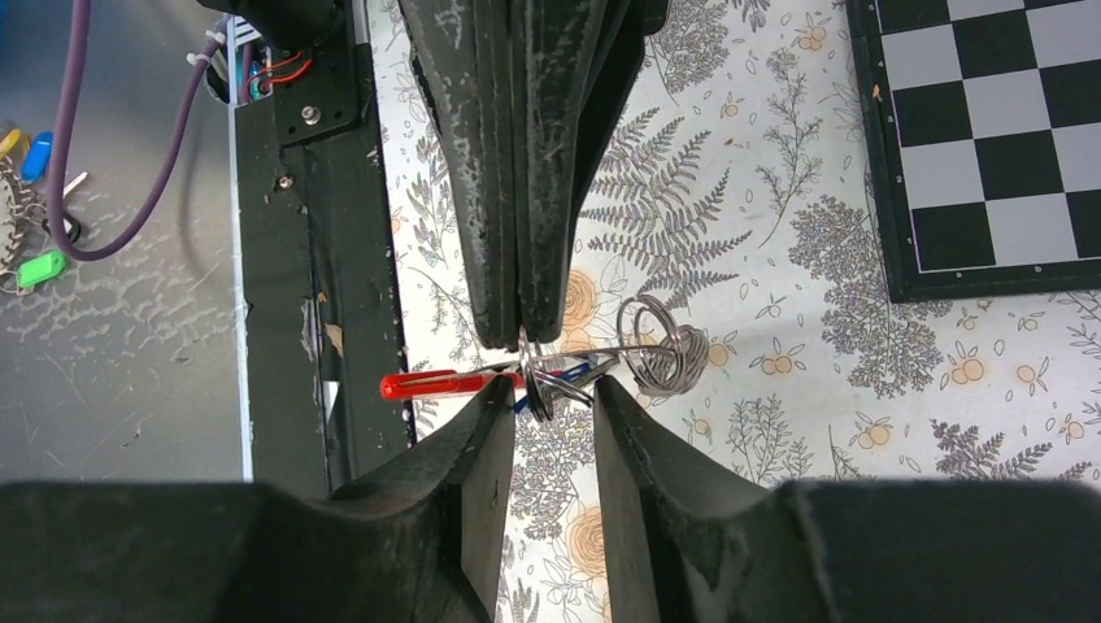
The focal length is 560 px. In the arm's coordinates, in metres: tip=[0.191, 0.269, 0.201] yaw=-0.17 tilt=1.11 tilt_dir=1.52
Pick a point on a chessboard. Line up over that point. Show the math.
Chessboard: pixel (977, 68)
Where the gripper would land: (552, 386)
Error right in the image ≈ 0.197 m
Error up in the image ≈ 0.185 m
Image right, in the arm's axes = (cos(yaw), sin(yaw)) = (cos(-0.17), sin(-0.17)) = (0.986, -0.169)
Image up, in the arm's axes = (-sin(yaw), cos(yaw)) = (0.169, 0.986)
Move = error right × image right + error up × image up = 0.197 × (0.986, -0.169) + 0.185 × (0.169, 0.986) = (0.226, 0.149) m
Target = tip + move = (0.191, 0.269) + (0.226, 0.149) = (0.417, 0.418) m
Distance to move = √(0.226² + 0.149²) = 0.271 m
Lined up before the move (within 0.02 m)? 0.271 ≥ 0.02, so no
